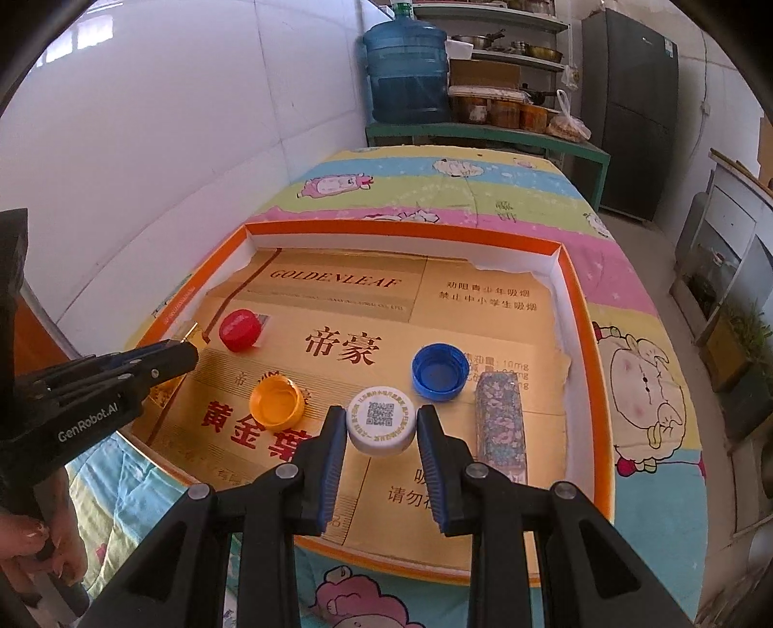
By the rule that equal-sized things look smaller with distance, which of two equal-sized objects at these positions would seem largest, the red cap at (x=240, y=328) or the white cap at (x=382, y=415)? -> the white cap
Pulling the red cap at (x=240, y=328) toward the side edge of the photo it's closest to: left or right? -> left
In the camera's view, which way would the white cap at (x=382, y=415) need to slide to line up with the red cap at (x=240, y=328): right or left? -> left
